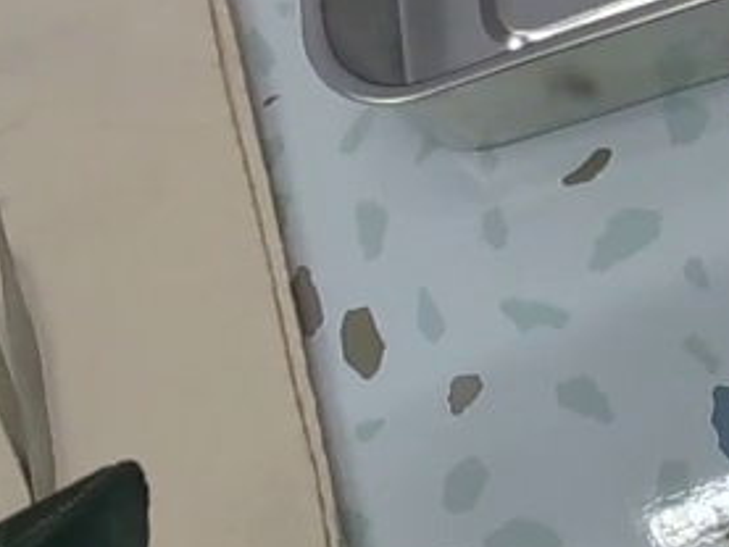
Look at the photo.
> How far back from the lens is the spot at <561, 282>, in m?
around 0.254 m
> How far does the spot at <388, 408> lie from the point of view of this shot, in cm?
around 26.7 cm
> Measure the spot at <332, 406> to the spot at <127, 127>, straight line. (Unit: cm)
around 12.0 cm
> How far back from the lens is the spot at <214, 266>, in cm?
around 30.4 cm
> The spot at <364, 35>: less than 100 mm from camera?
no
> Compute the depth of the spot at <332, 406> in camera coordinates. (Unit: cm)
around 27.5 cm
